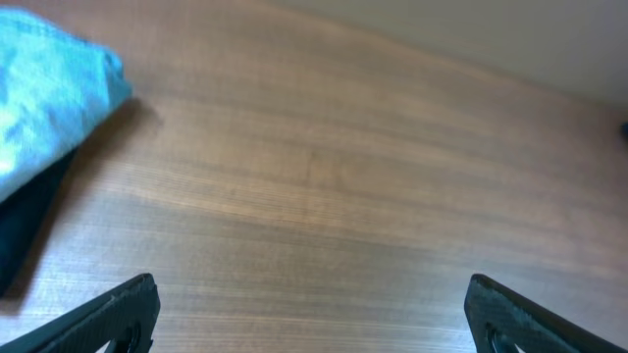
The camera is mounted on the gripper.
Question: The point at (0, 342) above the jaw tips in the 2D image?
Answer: No.

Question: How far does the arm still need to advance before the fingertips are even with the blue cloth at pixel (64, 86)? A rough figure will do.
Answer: 19 centimetres from the fingertips.

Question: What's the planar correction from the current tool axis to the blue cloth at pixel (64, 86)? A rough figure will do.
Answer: 20 centimetres left and 3 centimetres up, then it's aligned.

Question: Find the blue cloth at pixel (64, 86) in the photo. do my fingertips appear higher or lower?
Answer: In the photo, the fingertips appear lower than the blue cloth at pixel (64, 86).

